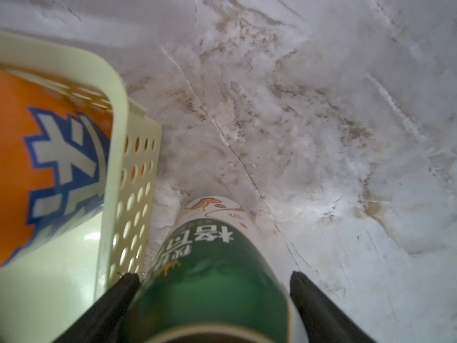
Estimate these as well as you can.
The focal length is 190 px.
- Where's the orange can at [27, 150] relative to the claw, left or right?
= left
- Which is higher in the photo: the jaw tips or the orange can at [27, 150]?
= the orange can at [27, 150]
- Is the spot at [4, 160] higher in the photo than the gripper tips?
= yes
